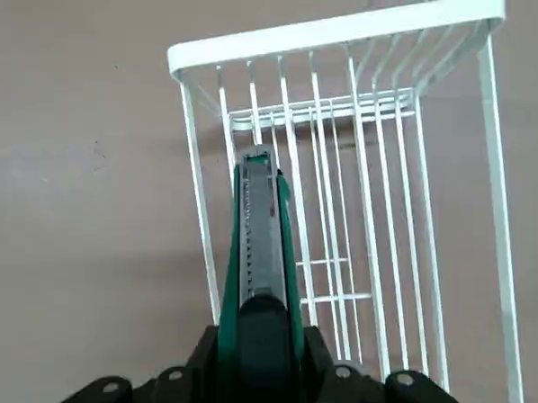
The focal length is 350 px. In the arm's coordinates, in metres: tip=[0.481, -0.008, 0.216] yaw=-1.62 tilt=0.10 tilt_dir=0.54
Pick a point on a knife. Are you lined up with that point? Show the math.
Knife: pixel (259, 242)
Going straight down, the gripper lands at: (266, 339)
Gap right in the picture ≈ -0.003 m
Gap up in the picture ≈ 0.043 m
Picture right, in the arm's axes = (cos(yaw), sin(yaw)) = (cos(-1.62), sin(-1.62)) = (-0.049, -0.999)
Picture up, in the arm's axes = (-sin(yaw), cos(yaw)) = (0.999, -0.049)
Move = gap right × picture right + gap up × picture up = -0.003 × (-0.049, -0.999) + 0.043 × (0.999, -0.049) = (0.043, 0.001) m
Target = tip + move = (0.481, -0.008) + (0.043, 0.001) = (0.524, -0.007) m
Distance to move = √(0.043² + 0.001²) = 0.043 m
Lined up (within 0.02 m)? 0.043 ≥ 0.02, so no
